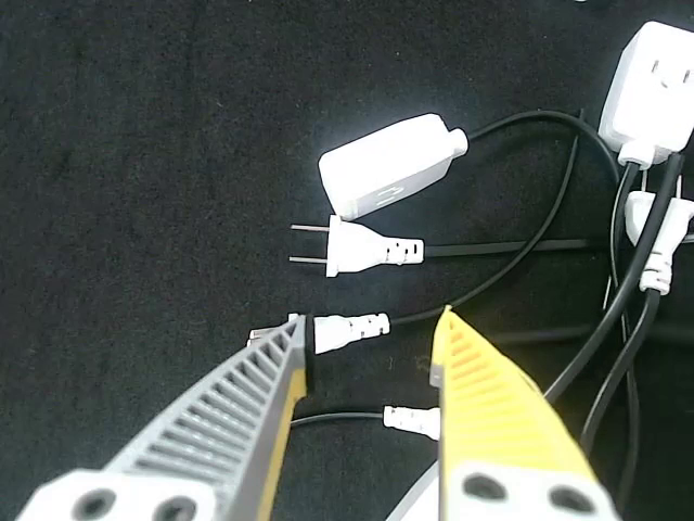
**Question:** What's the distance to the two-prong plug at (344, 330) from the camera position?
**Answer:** Depth: 18.3cm.

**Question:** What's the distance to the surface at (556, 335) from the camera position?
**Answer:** Depth: 19.2cm.

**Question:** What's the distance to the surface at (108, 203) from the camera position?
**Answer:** Depth: 21.0cm.

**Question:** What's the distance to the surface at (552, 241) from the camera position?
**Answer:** Depth: 19.8cm.

